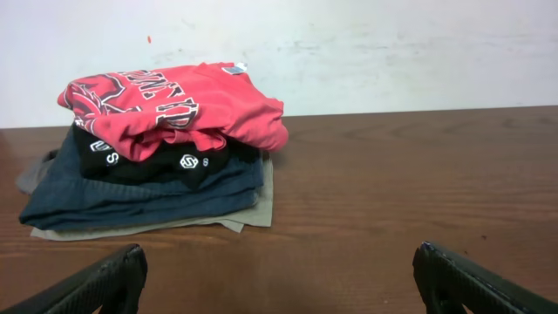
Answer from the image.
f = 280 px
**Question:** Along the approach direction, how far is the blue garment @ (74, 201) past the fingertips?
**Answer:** 0.164 meters

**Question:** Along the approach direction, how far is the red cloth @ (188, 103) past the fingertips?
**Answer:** 0.236 meters

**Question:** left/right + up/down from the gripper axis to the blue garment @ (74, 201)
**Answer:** 0.209 meters to the left / 0.093 meters down

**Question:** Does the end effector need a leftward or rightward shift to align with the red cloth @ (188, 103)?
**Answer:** Left

